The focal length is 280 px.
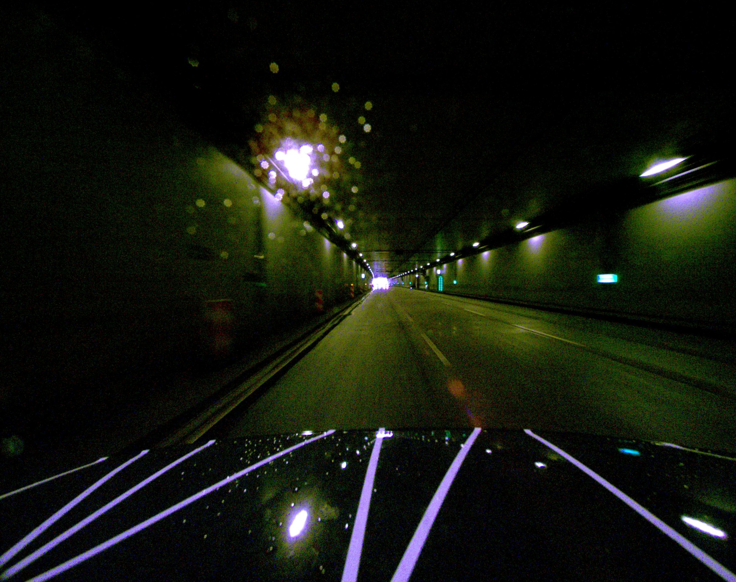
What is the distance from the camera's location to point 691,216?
25.9ft

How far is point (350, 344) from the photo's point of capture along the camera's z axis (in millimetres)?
7874

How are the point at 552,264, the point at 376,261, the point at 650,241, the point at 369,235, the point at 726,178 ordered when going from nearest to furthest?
the point at 726,178
the point at 650,241
the point at 552,264
the point at 369,235
the point at 376,261

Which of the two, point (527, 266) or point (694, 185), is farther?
point (527, 266)

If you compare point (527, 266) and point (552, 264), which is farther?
point (527, 266)

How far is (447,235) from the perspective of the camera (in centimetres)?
2197

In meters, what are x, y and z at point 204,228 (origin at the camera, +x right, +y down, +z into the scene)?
(-3.00, -1.15, 5.38)

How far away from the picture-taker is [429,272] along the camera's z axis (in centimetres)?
5743

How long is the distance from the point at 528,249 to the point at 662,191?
876 centimetres

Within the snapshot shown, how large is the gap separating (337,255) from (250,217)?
1308 cm

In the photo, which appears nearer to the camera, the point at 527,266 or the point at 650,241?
the point at 650,241

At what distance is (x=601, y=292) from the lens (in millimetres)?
11572

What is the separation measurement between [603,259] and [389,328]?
31.4 feet

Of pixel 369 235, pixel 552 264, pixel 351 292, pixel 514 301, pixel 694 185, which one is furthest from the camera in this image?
pixel 351 292

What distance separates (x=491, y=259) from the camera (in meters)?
23.7

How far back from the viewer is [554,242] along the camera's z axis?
14.8 meters

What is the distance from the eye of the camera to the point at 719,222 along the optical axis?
23.7ft

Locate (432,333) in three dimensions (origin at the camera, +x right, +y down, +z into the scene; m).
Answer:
(2.01, 1.31, 8.70)

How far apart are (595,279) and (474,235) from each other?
11.4m

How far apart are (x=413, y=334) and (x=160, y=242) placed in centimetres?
661

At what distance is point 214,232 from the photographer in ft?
18.6

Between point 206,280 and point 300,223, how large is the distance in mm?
6374

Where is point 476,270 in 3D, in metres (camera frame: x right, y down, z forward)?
(10.94, -2.00, 27.83)
